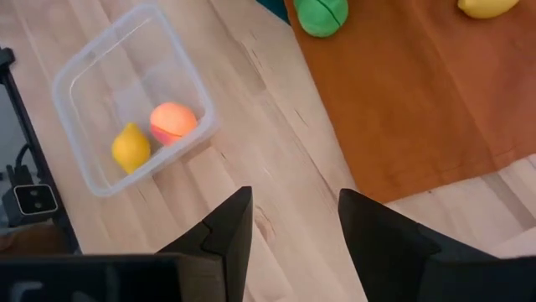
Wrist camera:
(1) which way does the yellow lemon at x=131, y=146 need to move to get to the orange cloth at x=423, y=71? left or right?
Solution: right
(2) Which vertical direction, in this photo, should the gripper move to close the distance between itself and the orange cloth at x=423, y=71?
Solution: up
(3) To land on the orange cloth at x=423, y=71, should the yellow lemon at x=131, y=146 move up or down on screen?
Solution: up
